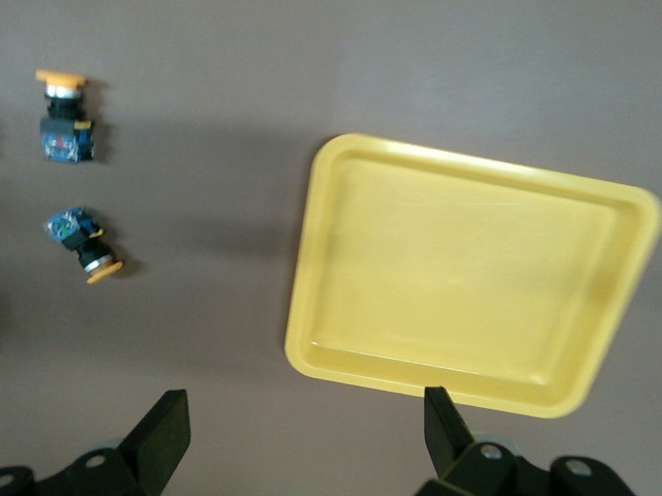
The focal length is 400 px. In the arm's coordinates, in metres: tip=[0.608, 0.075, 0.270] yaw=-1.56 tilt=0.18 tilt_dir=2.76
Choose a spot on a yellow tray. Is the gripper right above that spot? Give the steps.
Yellow tray: at (479, 278)
Spot straight below the gripper: (338, 234)
Offset right in the image ≈ 0.151 m
Offset up in the image ≈ -0.048 m
Image right, in the arm's axes = (cos(yaw), sin(yaw)) = (cos(-1.56), sin(-1.56)) = (0.011, -1.000)
Image up, in the arm's axes = (-sin(yaw), cos(yaw)) = (1.000, 0.011)
Move = offset right · image right + offset up · image up = 0.151 · (0.011, -1.000) + (-0.048) · (1.000, 0.011) = (-0.046, -0.152) m
New position = tip + move = (0.608, 0.075) + (-0.046, -0.152) = (0.562, -0.077) m
Distance to move = √((-0.046)² + (-0.152)²) = 0.159 m
Lined up (within 0.02 m)? 0.159 ≥ 0.02, so no
